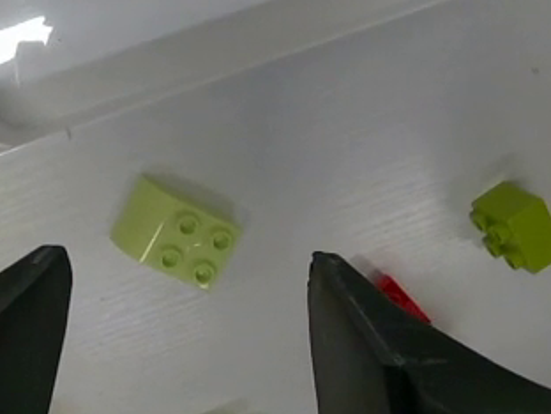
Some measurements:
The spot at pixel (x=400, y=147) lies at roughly 32.9 centimeters from the camera.
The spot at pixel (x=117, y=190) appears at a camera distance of 29.8 centimeters.
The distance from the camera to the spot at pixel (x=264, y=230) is 32.2 centimeters.
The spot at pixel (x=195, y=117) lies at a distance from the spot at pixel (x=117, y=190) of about 4.6 centimeters.
